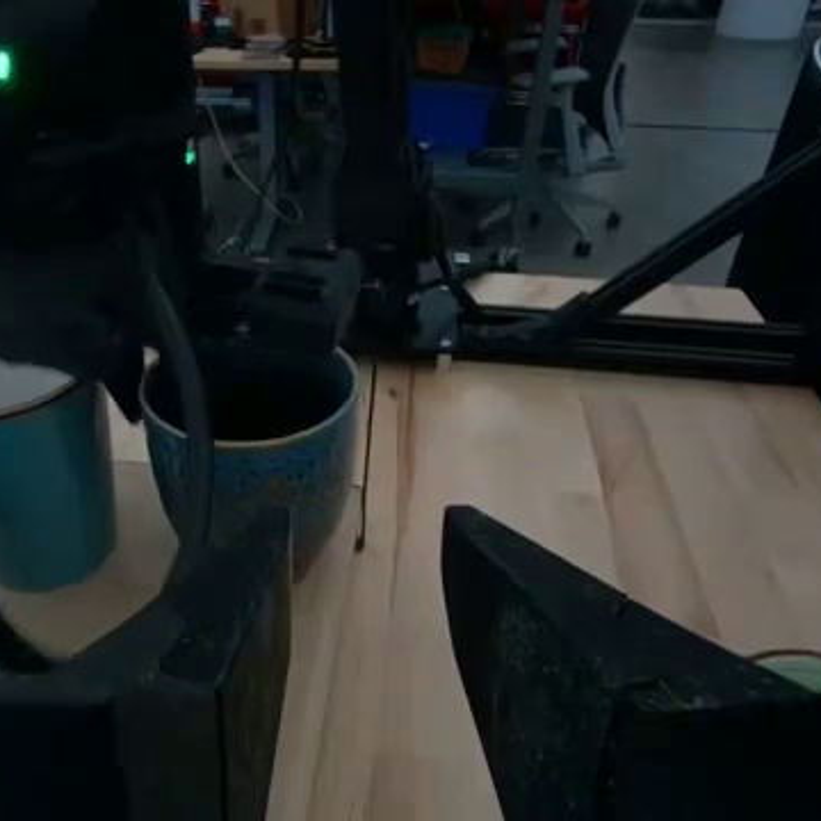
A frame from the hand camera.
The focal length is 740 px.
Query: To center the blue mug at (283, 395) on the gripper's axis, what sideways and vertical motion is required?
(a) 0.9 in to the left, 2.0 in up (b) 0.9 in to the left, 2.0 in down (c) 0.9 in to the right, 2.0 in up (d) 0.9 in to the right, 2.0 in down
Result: b
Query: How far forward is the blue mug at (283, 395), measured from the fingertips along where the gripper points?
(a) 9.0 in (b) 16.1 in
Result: a
